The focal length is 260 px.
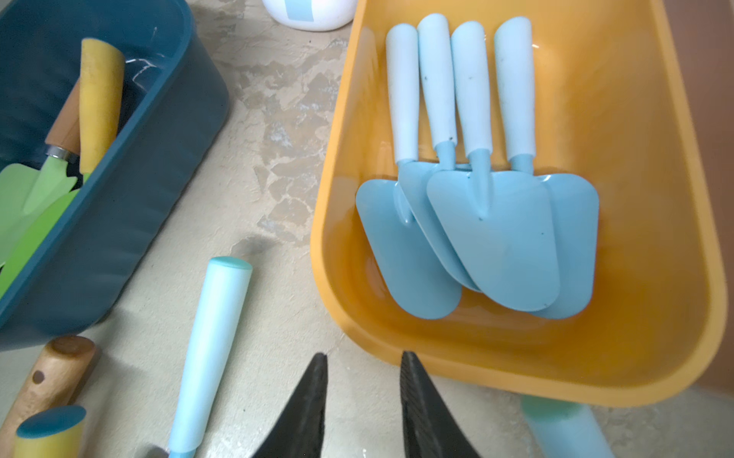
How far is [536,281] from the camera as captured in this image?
13.9 cm

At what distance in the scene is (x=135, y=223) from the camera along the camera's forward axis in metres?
0.174

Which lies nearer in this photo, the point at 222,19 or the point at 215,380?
the point at 215,380

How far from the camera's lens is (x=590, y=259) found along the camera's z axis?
141mm

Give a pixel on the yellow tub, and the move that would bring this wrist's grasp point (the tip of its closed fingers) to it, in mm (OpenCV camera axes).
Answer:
(635, 278), offset (134, -27, 31)

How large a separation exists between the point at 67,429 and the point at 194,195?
145 mm

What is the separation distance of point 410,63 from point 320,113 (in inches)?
3.14

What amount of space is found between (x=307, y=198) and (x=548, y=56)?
21.9cm

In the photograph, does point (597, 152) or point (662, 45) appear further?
point (597, 152)

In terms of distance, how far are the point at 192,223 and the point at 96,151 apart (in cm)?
9.3

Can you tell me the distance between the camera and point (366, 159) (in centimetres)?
18.2

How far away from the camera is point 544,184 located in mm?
164

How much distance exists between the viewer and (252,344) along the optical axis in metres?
0.172

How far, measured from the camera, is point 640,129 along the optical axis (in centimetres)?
13.6

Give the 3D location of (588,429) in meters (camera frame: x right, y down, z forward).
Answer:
(0.089, 0.075, 0.101)

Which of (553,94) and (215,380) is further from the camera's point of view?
(553,94)

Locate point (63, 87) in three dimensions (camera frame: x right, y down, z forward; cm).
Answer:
(-26.2, -11.3, 22.5)

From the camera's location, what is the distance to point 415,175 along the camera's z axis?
175mm
